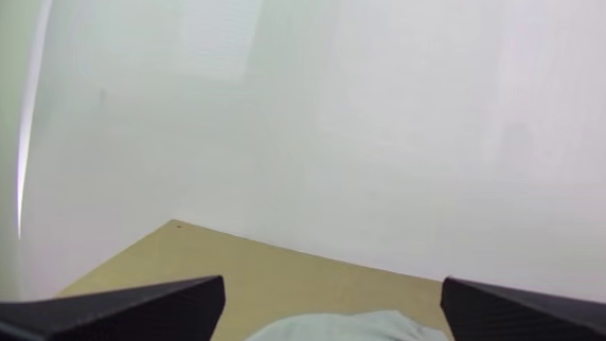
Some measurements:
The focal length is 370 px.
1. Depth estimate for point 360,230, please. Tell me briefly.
Looks like 56.3 cm.
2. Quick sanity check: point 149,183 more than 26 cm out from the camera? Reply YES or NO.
YES.
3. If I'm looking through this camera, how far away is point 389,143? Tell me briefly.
Approximately 54.5 cm.
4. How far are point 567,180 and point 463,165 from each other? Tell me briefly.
About 21.3 cm.
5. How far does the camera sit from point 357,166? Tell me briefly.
Looks like 55.2 cm.
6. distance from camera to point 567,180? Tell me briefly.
Estimated at 52.4 cm.
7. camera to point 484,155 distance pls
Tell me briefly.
Approximately 53.4 cm.
